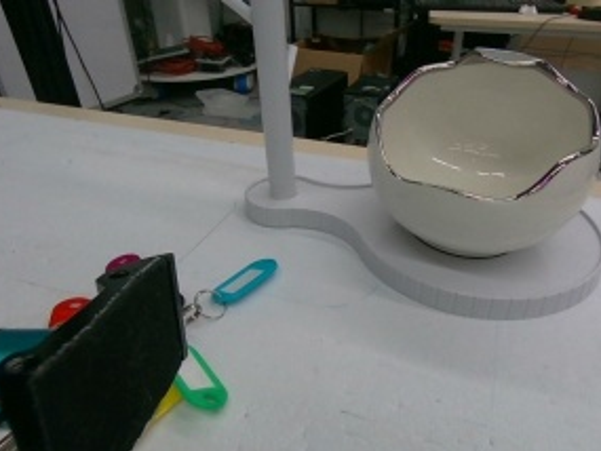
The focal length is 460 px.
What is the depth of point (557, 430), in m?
0.200
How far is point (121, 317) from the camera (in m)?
0.071
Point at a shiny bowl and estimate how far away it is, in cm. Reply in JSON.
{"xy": [486, 140], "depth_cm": 31.1}
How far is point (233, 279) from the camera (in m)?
0.280
